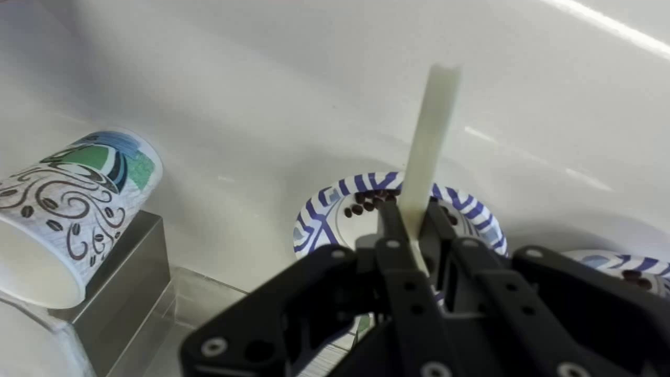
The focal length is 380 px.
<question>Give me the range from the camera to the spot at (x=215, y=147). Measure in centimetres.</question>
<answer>It's 29.4 centimetres away.</answer>
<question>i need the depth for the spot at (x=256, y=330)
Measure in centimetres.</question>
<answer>The depth is 8.9 centimetres.</answer>
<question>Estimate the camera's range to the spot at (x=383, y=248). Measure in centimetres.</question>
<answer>Close to 12.7 centimetres.</answer>
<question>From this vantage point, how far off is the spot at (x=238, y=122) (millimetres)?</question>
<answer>It's roughly 275 millimetres from the lens.</answer>
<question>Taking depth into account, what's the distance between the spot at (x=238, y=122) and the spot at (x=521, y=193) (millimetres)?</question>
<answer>Roughly 203 millimetres.</answer>
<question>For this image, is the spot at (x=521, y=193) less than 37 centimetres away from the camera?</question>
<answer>Yes</answer>
